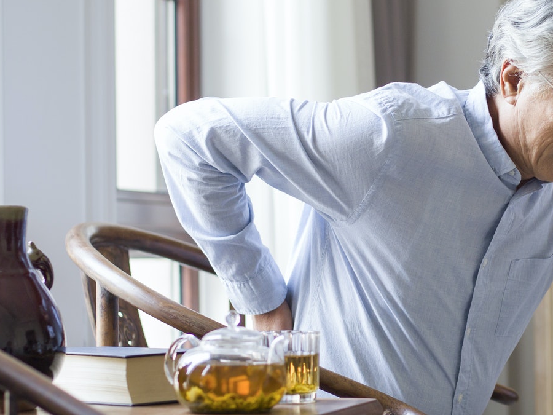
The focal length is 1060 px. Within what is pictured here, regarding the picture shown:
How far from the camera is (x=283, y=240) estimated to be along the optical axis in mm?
2306

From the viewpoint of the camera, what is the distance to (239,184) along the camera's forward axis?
1429 millimetres

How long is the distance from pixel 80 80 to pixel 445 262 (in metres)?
0.77

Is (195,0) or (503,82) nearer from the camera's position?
(503,82)

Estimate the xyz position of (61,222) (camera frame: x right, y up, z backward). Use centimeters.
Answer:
(-36, -3, -185)

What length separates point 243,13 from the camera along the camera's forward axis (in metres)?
2.39

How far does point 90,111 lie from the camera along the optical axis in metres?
1.90

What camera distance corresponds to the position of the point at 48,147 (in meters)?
1.82

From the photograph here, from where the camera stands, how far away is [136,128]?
2.28m

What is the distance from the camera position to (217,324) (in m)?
1.40

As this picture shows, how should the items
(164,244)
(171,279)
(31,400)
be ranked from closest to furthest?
(31,400) < (164,244) < (171,279)

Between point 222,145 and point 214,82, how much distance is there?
1.06 m

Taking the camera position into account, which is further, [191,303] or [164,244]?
[191,303]

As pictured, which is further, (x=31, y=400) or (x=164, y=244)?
(x=164, y=244)

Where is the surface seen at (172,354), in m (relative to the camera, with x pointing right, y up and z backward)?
(-0.11, -0.15, -1.11)

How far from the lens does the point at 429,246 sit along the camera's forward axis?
4.61 ft

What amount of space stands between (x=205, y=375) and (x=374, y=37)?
71.4 inches

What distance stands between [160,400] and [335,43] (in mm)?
1378

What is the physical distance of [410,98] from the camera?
141 cm

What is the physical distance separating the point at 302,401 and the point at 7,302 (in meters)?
0.32

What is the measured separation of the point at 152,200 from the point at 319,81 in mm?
439

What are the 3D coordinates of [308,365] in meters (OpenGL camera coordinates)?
(0.03, -0.17, -1.17)

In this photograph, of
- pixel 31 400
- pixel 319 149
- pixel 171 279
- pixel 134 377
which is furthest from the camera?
pixel 171 279
